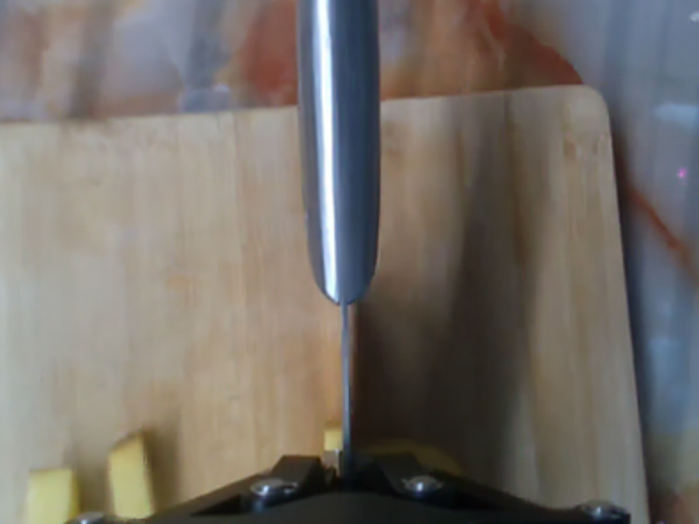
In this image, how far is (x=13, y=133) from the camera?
0.279 metres

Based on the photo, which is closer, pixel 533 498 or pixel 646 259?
pixel 533 498

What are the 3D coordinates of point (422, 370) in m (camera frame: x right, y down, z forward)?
(0.026, 0.039, 0.285)

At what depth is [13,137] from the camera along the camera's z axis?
279mm

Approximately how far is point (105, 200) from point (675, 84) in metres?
0.222

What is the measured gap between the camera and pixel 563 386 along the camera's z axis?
288 mm

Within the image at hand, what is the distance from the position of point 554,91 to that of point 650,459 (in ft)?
0.474

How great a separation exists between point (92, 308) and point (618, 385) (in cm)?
18.8

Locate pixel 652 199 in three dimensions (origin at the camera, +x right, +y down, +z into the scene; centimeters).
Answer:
(11.9, -2.5, 31.1)

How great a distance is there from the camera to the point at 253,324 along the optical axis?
0.282 m

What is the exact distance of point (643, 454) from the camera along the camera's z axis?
0.307 m

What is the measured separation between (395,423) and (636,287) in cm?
10.9

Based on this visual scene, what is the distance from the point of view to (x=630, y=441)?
0.289 metres

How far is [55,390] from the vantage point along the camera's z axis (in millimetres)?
275

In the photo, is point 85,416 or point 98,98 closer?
point 85,416

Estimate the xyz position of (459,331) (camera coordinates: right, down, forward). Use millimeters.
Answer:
(39, 25, 287)

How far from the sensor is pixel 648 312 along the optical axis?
30.9 centimetres

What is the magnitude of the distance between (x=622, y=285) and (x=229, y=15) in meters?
0.179

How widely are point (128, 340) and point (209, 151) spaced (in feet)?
0.235

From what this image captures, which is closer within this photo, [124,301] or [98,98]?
[124,301]

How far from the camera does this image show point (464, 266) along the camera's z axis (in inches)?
11.34
